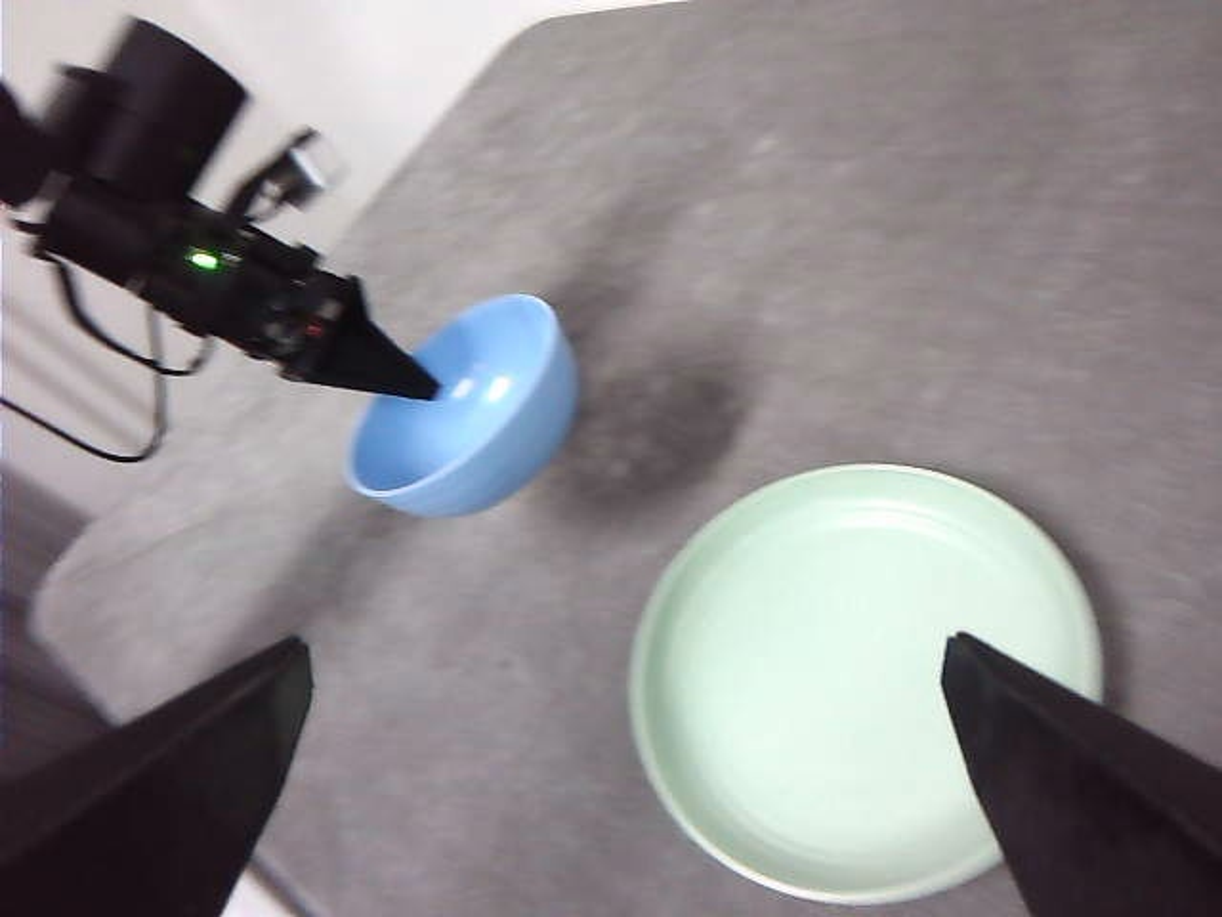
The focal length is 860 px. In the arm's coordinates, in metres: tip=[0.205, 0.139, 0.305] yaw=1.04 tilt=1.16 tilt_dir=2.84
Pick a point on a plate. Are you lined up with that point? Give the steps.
Plate: pixel (858, 679)
Where the gripper would land if lowered vertically: below the picture
Error right in the picture ~ -0.020 m
Error up in the picture ~ 0.129 m
Picture right, in the arm's axes = (cos(yaw), sin(yaw)) = (cos(1.04), sin(1.04)) = (0.506, 0.862)
Picture up, in the arm's axes = (-sin(yaw), cos(yaw)) = (-0.862, 0.506)
Move = error right * picture right + error up * picture up = -0.020 * (0.506, 0.862) + 0.129 * (-0.862, 0.506) = (-0.121, 0.048) m
Goal = tip + move = (0.205, 0.139) + (-0.121, 0.048) = (0.084, 0.187) m
Length of the move = sqrt((-0.121)**2 + 0.048**2) = 0.130 m
Lined up (within 0.02 m)? 0.130 >= 0.02, so no
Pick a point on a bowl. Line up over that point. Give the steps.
Bowl: pixel (476, 411)
Where the gripper would land if lowered vertically: below the picture
Error right in the picture ~ -0.193 m
Error up in the picture ~ 0.301 m
Picture right, in the arm's axes = (cos(yaw), sin(yaw)) = (cos(1.04), sin(1.04)) = (0.506, 0.862)
Picture up, in the arm's axes = (-sin(yaw), cos(yaw)) = (-0.862, 0.506)
Move = error right * picture right + error up * picture up = -0.193 * (0.506, 0.862) + 0.301 * (-0.862, 0.506) = (-0.357, -0.014) m
Goal = tip + move = (0.205, 0.139) + (-0.357, -0.014) = (-0.152, 0.125) m
Length of the move = sqrt((-0.357)**2 + (-0.014)**2) = 0.357 m
Lined up before moving (within 0.02 m)? 0.357 >= 0.02, so no
